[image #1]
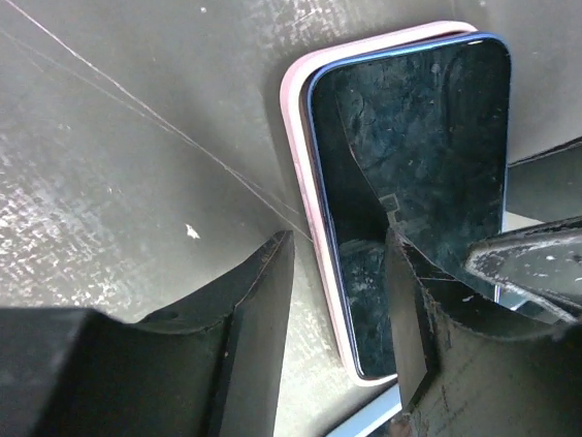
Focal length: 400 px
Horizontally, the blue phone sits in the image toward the right.
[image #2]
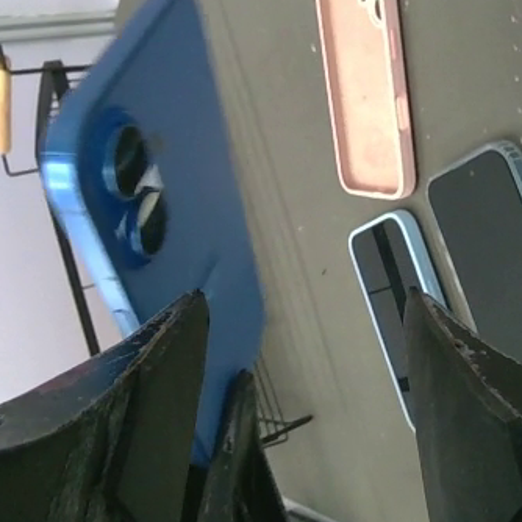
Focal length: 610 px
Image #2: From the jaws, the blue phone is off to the left as seen in the photo.
